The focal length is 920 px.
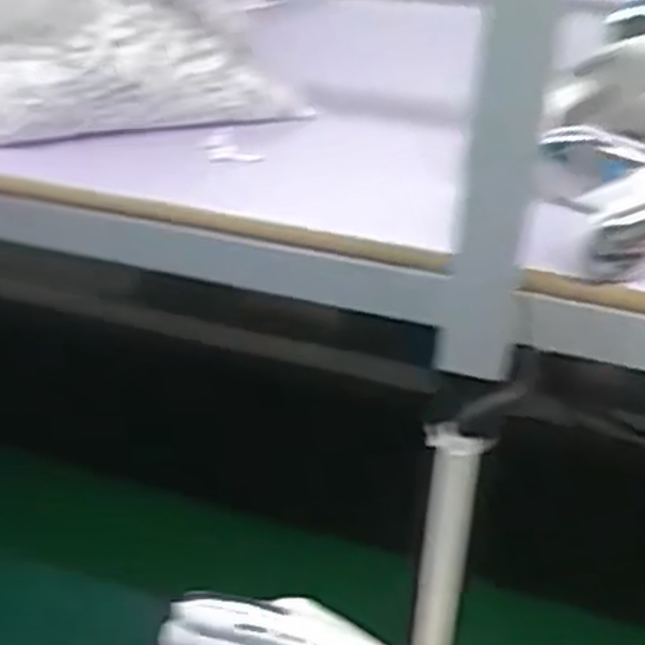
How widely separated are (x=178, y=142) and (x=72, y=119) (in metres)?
0.08

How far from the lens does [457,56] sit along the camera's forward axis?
0.93m

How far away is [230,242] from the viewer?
0.60m

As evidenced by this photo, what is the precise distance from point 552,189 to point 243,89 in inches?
8.91

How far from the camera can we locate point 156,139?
25.88 inches

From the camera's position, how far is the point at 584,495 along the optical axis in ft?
4.24

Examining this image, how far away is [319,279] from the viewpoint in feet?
1.97

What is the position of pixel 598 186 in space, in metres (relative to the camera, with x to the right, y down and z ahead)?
(0.182, -0.090, 0.619)

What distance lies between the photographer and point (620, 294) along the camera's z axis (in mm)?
562

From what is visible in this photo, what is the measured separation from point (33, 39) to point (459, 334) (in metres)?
0.34

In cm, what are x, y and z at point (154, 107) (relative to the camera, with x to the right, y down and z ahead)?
(-11.7, -15.0, 63.6)

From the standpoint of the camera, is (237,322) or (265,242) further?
(237,322)

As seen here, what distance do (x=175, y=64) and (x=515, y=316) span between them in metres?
0.28

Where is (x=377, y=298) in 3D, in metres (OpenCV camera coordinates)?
(0.036, -0.015, 0.601)

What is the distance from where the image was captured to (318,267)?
0.59 meters

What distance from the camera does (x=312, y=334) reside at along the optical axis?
1.08 metres

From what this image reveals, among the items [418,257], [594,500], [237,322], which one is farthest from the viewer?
[594,500]

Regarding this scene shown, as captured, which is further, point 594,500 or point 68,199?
point 594,500

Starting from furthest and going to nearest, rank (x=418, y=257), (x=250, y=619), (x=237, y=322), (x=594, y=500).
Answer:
(x=594, y=500) > (x=237, y=322) > (x=250, y=619) > (x=418, y=257)

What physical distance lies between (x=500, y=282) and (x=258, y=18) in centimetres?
41.7

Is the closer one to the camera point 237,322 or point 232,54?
point 232,54

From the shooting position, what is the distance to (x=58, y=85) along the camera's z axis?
1.985 feet

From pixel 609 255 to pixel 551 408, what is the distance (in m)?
0.49
